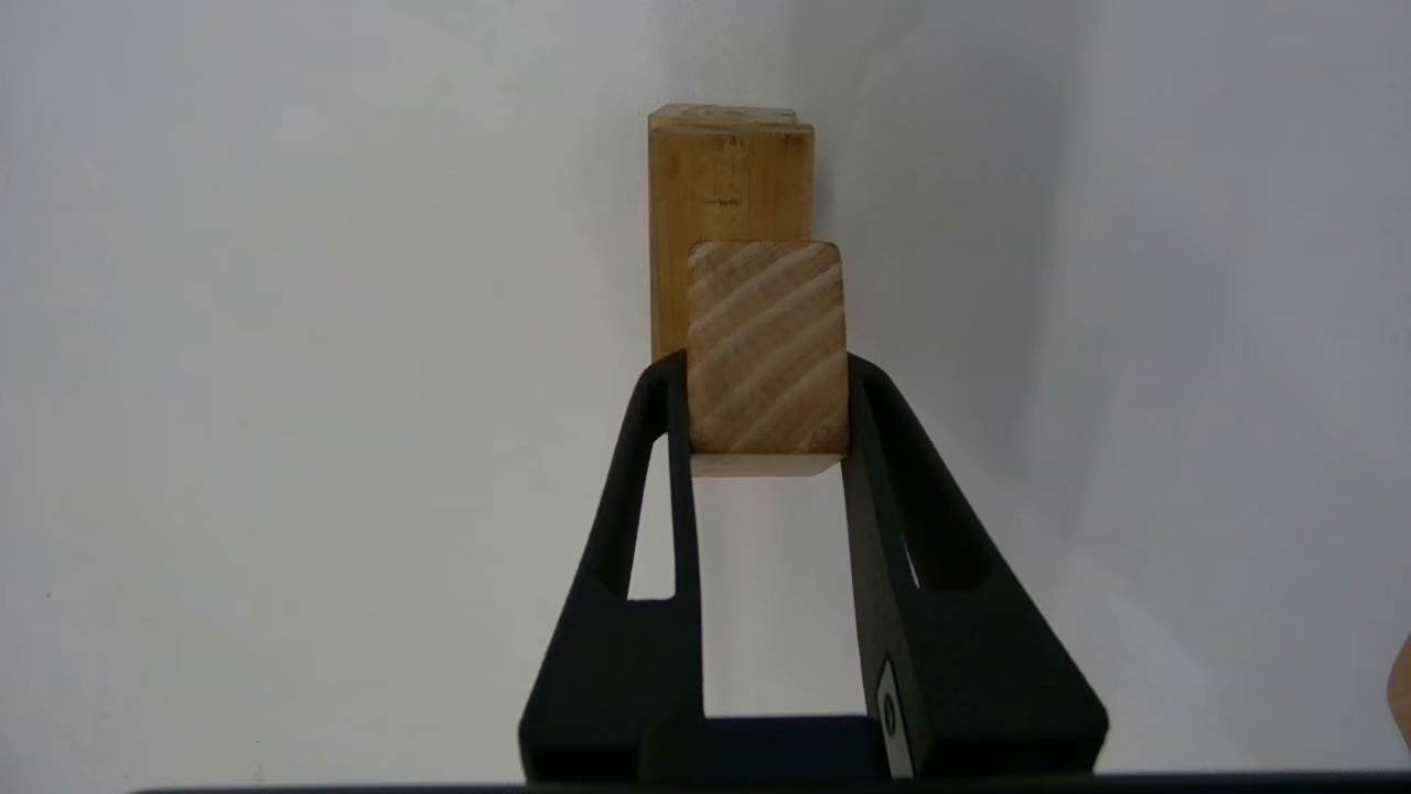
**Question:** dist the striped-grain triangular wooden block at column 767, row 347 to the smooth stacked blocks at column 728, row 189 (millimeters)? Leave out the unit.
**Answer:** 35

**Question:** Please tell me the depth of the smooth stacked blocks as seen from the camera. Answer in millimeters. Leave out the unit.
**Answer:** 127

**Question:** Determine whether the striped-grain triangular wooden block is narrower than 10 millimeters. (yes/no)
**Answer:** no

